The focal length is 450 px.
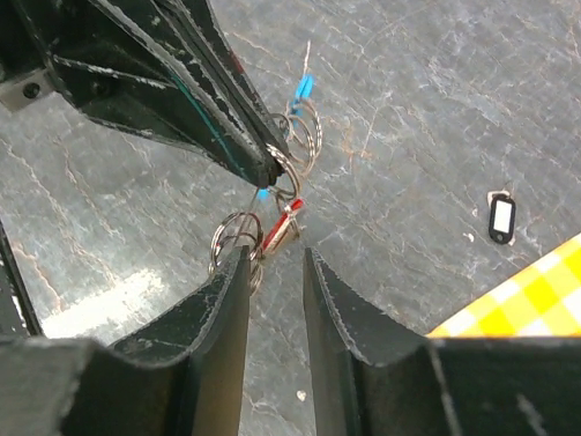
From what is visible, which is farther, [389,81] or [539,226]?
[389,81]

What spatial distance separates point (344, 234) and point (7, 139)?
0.309 metres

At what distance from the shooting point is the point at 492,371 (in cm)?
3.3

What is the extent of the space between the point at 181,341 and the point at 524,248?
0.407 m

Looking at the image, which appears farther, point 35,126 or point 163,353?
point 35,126

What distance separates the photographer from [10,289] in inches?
13.64

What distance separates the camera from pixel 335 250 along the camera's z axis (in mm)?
390

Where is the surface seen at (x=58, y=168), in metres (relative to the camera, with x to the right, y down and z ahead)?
(-0.202, -0.043, 0.386)

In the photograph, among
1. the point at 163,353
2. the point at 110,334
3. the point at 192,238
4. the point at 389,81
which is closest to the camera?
the point at 163,353

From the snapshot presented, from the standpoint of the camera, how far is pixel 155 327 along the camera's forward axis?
85 mm

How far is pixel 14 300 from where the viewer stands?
344mm

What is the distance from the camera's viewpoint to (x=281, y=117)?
1.382 feet

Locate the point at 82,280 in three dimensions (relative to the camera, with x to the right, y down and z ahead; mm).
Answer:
(-165, 49, 356)

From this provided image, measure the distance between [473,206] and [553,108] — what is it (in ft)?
0.526

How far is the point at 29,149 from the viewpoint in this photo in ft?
1.274

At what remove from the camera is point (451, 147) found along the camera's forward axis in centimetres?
44.0

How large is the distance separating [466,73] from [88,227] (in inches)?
15.87
